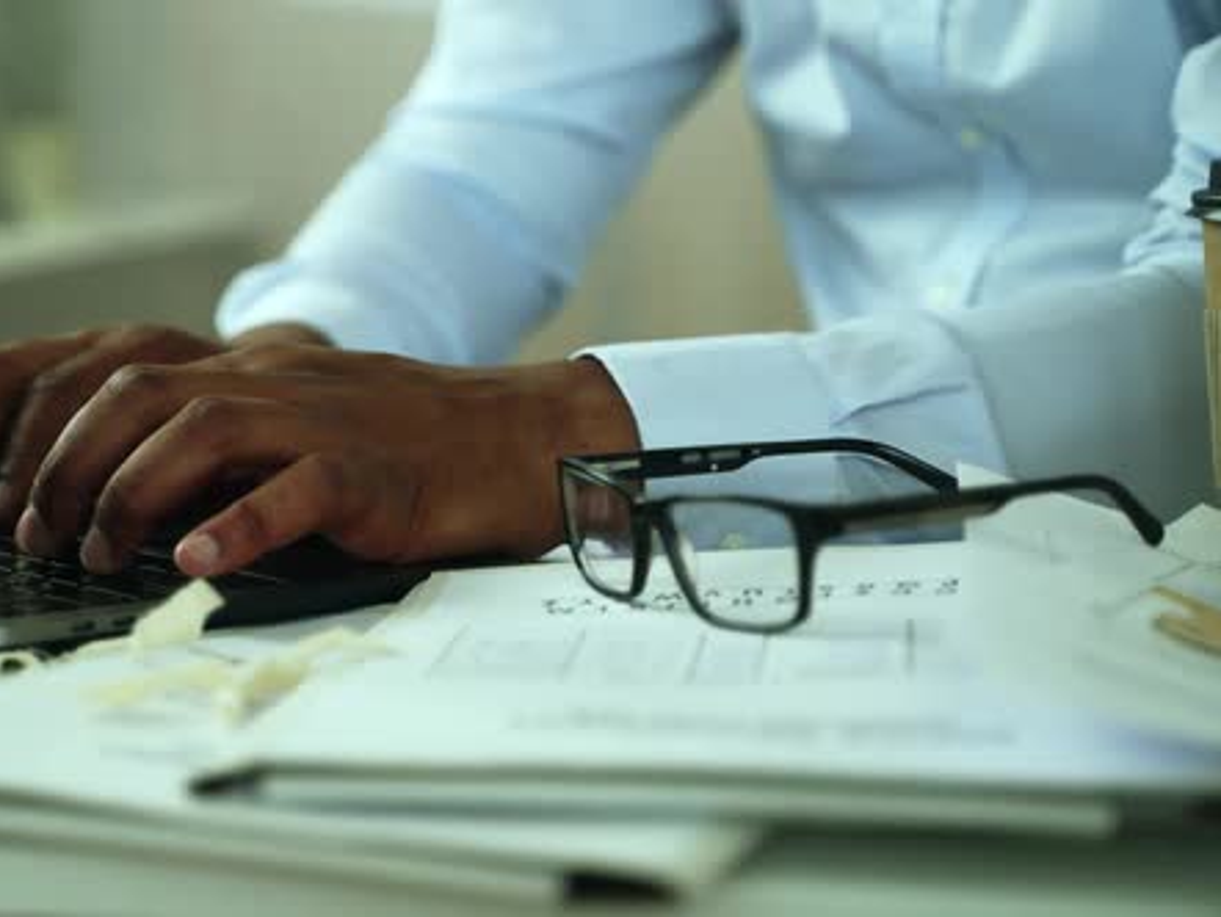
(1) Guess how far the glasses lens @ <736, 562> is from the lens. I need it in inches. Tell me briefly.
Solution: Seen from the camera, the glasses lens @ <736, 562> lies at a depth of 30.7 in.
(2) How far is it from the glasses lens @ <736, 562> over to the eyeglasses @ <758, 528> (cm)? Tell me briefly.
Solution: The direct distance between the glasses lens @ <736, 562> and the eyeglasses @ <758, 528> works out to 3.3 cm.
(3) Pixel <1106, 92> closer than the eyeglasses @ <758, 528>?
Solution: no
